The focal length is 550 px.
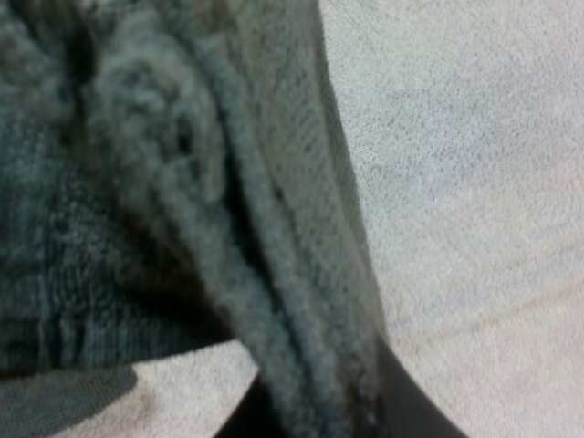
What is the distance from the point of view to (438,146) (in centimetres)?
32.5

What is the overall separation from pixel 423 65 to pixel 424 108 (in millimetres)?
23

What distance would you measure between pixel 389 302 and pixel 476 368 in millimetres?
83

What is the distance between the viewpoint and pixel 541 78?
347mm

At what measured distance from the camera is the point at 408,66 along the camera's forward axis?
0.309 meters

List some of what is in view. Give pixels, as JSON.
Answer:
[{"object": "held towel", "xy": [273, 274]}]

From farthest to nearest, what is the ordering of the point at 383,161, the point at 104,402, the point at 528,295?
the point at 528,295
the point at 383,161
the point at 104,402

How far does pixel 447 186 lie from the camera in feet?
1.086

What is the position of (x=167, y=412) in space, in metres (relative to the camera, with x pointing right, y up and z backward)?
(-0.069, -0.093, -0.282)

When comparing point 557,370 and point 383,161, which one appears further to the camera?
point 557,370

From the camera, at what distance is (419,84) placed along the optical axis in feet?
1.029

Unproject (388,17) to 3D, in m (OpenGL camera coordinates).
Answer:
(0.045, 0.114, -0.300)

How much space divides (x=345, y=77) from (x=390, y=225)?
0.087 m

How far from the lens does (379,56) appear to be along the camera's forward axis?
0.989 ft

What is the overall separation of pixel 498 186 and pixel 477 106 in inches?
2.04

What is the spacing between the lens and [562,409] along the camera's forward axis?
0.395 meters

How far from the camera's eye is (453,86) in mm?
323

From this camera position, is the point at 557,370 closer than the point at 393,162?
No
